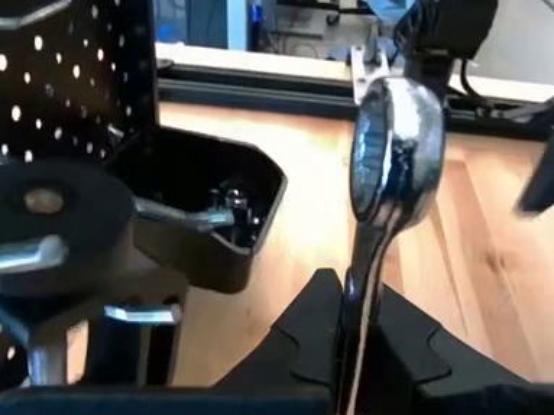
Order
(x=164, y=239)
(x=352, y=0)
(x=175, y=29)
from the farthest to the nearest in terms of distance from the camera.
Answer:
1. (x=352, y=0)
2. (x=175, y=29)
3. (x=164, y=239)

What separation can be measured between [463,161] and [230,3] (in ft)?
6.066

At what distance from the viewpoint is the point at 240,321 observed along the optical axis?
0.335m

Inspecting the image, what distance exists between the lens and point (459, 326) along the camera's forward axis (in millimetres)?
339

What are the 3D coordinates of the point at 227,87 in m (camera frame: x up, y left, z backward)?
(0.150, 0.060, -0.589)

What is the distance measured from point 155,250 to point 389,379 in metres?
0.223

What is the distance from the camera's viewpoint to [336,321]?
77 mm

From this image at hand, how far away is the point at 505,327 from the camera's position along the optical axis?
33.9 cm

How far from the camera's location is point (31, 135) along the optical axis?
0.241m

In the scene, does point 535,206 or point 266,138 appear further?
point 266,138

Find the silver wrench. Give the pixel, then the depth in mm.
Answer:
(388,149), 70 mm

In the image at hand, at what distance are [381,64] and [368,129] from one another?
625 mm

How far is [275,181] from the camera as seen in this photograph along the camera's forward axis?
1.065 feet

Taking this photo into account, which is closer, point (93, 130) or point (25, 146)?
point (25, 146)

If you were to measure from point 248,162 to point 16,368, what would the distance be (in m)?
0.187

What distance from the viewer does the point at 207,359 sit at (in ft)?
1.019

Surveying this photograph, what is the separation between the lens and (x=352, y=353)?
0.077 meters

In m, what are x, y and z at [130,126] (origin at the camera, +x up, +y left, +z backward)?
(0.057, 0.102, -0.336)
